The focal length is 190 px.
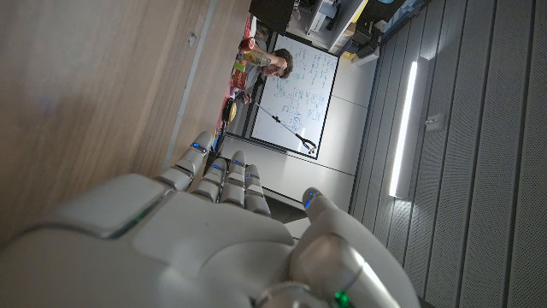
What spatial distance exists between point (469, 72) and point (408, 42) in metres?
0.967

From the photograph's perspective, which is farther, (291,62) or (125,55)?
(291,62)

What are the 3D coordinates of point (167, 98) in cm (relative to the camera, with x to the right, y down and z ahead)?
(-11.7, -6.3, 21.6)

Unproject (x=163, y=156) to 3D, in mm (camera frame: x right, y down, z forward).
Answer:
(-139, -2, 247)

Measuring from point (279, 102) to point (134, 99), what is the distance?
2.055 m

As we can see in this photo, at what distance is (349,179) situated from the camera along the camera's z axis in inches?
97.16

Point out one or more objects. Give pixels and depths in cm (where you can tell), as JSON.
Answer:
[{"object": "whiteboard", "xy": [303, 95], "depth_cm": 217.9}, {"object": "wooden table", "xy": [86, 95], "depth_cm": 11.5}, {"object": "person", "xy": [275, 62]}]

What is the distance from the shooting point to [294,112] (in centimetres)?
215.0

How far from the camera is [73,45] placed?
0.329ft

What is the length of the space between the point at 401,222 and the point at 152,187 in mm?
2071

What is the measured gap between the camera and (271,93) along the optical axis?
83.72 inches

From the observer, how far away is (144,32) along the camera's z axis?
0.497ft

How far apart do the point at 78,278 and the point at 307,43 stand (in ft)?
8.443

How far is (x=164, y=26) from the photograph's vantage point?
0.176 m

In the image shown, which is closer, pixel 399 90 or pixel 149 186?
pixel 149 186

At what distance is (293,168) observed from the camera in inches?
93.04

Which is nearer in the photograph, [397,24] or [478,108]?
[478,108]

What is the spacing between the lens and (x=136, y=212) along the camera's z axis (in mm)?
61
